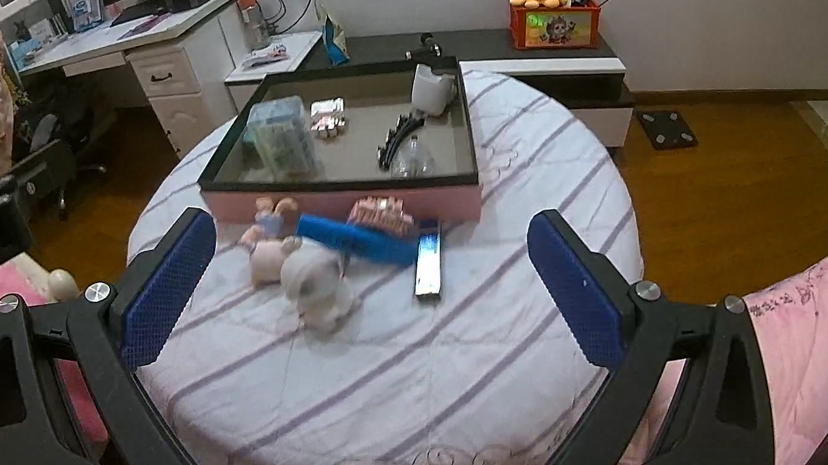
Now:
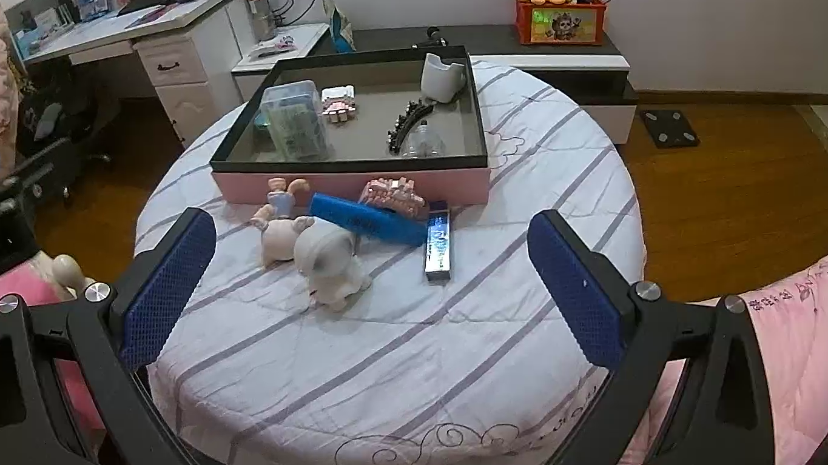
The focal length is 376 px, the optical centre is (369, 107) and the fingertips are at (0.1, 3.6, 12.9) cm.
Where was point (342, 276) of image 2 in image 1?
[330, 299]
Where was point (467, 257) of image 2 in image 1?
[459, 277]
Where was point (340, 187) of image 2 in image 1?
[328, 207]
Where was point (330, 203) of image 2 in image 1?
[318, 224]
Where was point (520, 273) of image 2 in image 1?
[513, 291]
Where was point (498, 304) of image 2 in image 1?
[490, 325]
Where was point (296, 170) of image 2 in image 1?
[283, 189]
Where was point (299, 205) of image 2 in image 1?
[287, 225]
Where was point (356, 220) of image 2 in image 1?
[345, 241]
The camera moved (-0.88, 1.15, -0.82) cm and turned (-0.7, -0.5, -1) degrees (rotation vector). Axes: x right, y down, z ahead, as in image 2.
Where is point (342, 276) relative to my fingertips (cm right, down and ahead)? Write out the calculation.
In image 1: (330, 299)
Lens distortion: too large to triangulate
Depth by eye ≈ 26.8 cm
Right of the camera ≈ -2.1 cm
Down from the camera ≈ 13.1 cm
From the fingertips = (right, down, depth) − fingertips = (-2.1, 13.1, 26.8) − (0.1, 3.6, 12.9) = (-2.2, 9.5, 13.9) cm
Between the fingers? no
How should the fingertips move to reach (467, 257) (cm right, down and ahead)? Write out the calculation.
In image 1: (459, 277)
Lens distortion: too large to triangulate
Depth by eye ≈ 29.2 cm
Right of the camera ≈ 8.3 cm
Down from the camera ≈ 12.8 cm
From the fingertips = (right, down, depth) − fingertips = (8.3, 12.8, 29.2) − (0.1, 3.6, 12.9) = (8.2, 9.2, 16.3) cm
Between the fingers? no
